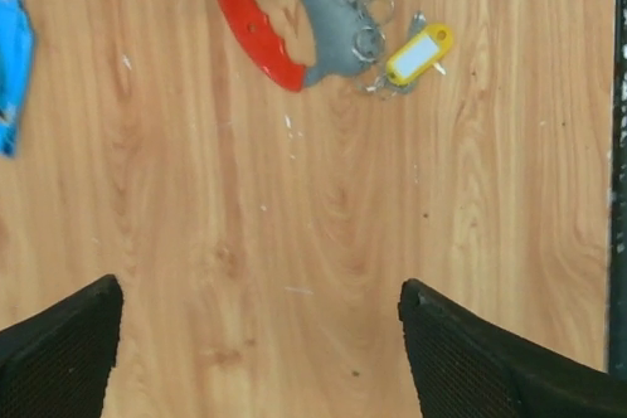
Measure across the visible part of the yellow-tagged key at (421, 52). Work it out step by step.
Physical size ~ 5.0 cm
Edge pixels: (390, 81), (448, 28)
Size in pixels = sqrt((448 - 390)**2 + (81 - 28)**2) = 79 px
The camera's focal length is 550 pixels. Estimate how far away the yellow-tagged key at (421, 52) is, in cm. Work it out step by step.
Distance = focal length * physical size / size in pixels = 550 * 5.0 / 79 = 34.8 cm
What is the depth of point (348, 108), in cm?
39.2
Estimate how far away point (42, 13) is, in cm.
48.5
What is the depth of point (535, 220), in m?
0.35
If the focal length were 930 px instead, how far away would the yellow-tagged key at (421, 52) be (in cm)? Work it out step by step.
Distance = focal length * physical size / size in pixels = 930 * 5.0 / 79 = 58.9 cm
